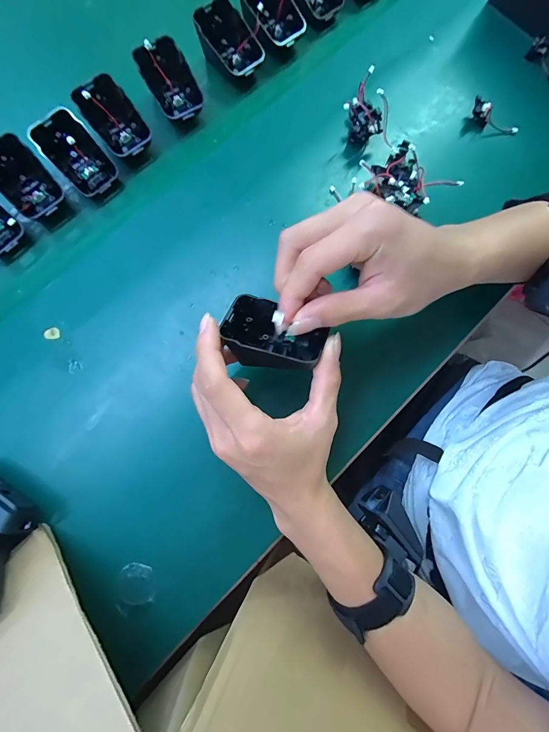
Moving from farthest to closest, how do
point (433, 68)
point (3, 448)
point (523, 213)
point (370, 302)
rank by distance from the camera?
point (433, 68), point (3, 448), point (523, 213), point (370, 302)

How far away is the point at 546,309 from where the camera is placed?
248 mm

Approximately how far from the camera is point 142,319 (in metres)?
0.306

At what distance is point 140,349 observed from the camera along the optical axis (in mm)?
301

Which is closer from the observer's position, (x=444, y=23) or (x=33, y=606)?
(x=33, y=606)

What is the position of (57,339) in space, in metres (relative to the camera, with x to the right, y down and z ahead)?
(-0.191, -0.023, 0.300)

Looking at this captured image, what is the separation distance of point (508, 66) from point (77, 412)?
0.558 meters

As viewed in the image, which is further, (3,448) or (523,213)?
(3,448)

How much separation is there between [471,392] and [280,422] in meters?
0.292

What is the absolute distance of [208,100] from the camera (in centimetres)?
36.0

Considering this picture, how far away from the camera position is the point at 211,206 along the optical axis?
334mm

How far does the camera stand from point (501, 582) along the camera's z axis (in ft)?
0.938

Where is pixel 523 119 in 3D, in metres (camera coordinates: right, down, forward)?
(0.252, -0.250, 0.346)

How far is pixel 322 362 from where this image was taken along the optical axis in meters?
0.225

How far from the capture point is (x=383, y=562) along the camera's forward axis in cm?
25.9

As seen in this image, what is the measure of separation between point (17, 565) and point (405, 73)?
0.577m

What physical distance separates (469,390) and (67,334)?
16.82 inches

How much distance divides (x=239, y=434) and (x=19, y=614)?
0.201m

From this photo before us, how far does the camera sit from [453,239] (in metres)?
0.219

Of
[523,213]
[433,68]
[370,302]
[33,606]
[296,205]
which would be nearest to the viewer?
[370,302]

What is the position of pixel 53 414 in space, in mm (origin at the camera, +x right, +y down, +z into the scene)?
(-187, 41, 288)

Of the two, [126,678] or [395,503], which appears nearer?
[126,678]

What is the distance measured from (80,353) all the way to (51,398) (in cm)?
4.4
